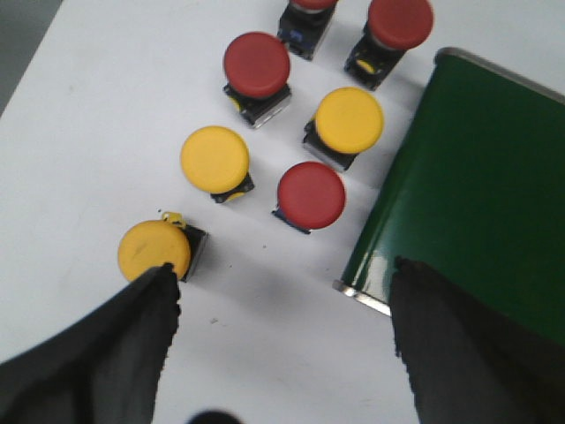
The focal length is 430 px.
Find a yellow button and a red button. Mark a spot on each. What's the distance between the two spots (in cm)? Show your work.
Yellow button: pixel (154, 251), depth ≈ 23.3 cm
Red button: pixel (311, 193), depth ≈ 23.8 cm
Offset in the image plane ≈ 9.0 cm
Depth offset = 23.8 - 23.3 = 0.5 cm
Total distance = sqrt(offset in the image plane^2 + depth offset^2) = sqrt(9.0^2 + 0.5^2) = 9.0 cm
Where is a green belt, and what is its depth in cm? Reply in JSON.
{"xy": [477, 176], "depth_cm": 24.9}
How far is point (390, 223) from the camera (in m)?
0.24
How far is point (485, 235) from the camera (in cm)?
24.5
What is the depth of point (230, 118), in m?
0.32
